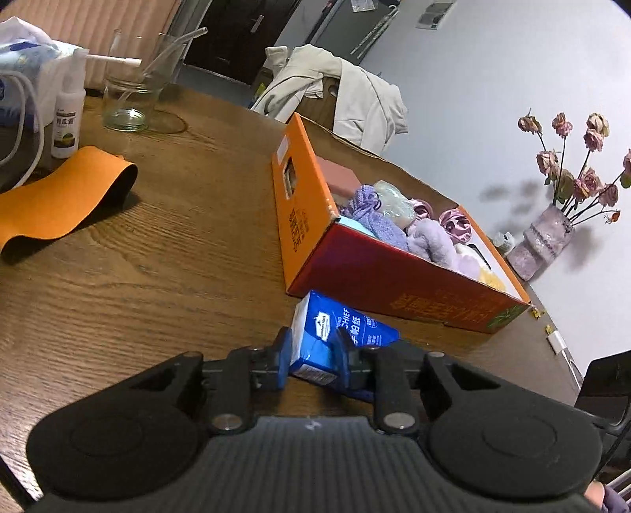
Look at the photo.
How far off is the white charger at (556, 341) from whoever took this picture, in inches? 19.0 in
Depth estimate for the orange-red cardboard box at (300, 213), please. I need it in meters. 0.217 m
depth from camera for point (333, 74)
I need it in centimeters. 89.5 cm
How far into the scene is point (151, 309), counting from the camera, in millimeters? 145 mm
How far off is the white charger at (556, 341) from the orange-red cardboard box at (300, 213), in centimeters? 65.6 cm
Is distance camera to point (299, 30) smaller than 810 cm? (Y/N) Y
